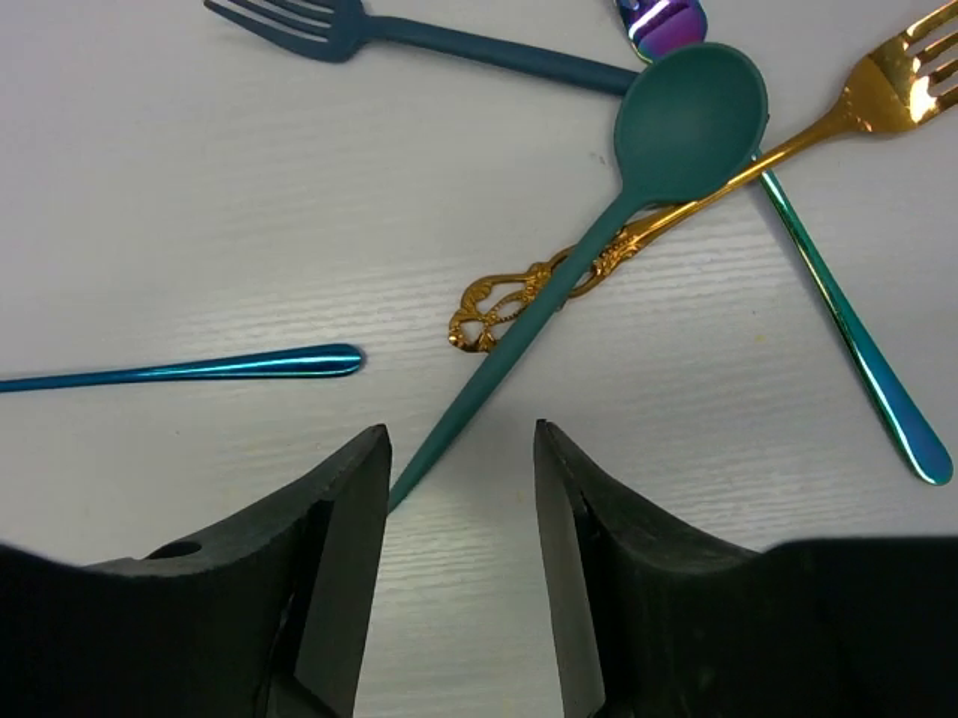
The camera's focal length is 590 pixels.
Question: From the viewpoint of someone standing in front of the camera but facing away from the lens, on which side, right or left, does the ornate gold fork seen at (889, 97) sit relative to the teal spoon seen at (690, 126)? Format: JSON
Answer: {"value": "right"}

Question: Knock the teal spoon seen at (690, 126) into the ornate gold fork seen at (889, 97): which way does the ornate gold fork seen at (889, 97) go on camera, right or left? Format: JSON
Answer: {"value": "right"}

